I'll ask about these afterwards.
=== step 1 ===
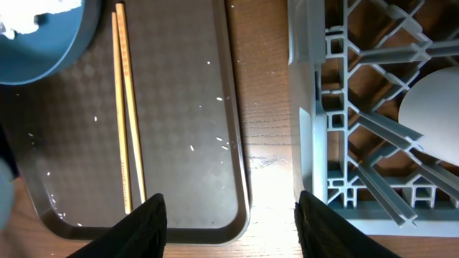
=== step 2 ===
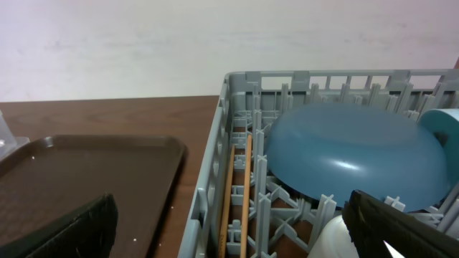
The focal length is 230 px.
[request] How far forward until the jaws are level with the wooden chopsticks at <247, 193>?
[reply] 16.2 cm
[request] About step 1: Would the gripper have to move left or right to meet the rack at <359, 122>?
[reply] Right
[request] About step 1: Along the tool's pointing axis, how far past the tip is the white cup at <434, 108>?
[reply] 8.1 cm
